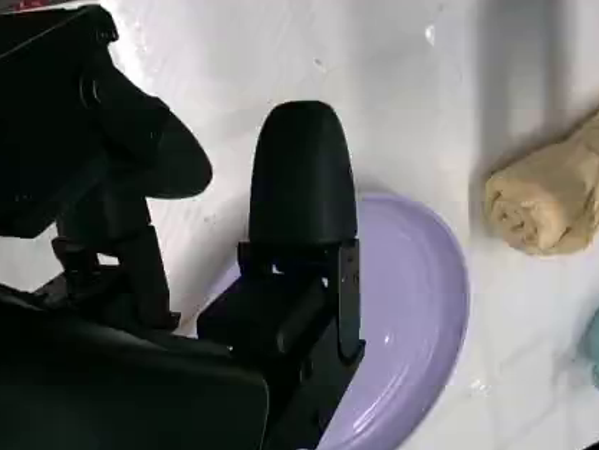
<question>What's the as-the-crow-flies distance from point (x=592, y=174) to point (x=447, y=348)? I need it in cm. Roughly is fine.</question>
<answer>My estimate is 14 centimeters.</answer>
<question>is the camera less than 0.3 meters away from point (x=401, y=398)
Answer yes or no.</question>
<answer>no</answer>
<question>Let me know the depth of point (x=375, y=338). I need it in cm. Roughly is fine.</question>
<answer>Depth: 36 centimeters.</answer>
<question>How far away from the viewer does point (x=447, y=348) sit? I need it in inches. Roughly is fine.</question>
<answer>Somewhere near 15 inches.</answer>
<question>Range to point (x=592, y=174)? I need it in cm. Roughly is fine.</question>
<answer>About 35 centimeters from the camera.</answer>
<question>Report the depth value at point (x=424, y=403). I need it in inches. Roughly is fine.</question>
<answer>Estimated at 15 inches.</answer>
